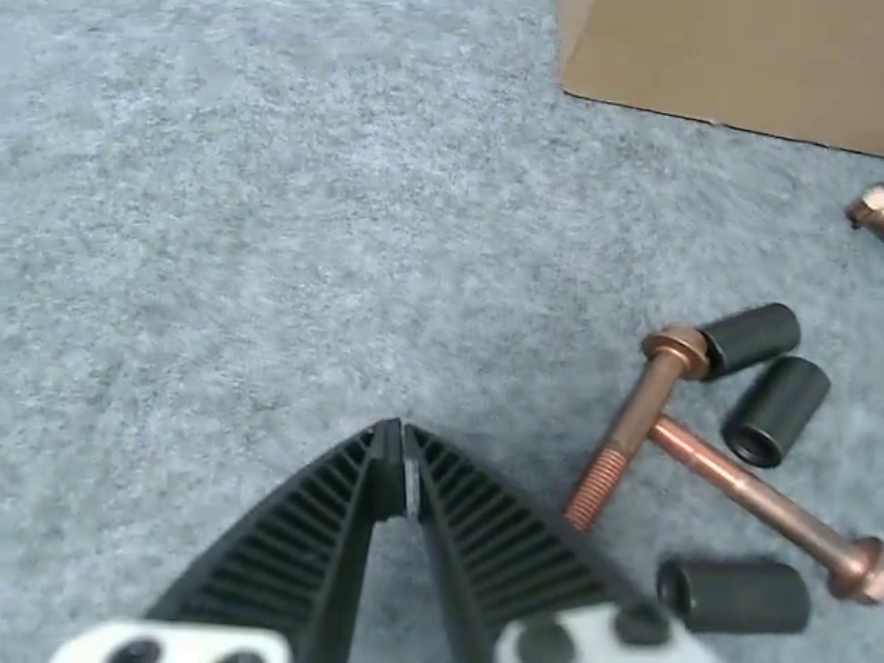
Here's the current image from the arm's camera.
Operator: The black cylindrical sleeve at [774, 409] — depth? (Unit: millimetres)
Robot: ~187 mm
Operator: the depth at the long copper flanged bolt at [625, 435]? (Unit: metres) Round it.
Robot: ~0.18 m
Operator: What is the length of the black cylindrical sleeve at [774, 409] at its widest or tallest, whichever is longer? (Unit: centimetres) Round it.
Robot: ~4 cm
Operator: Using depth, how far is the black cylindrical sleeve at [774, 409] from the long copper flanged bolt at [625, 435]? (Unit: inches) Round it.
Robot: ~2 in
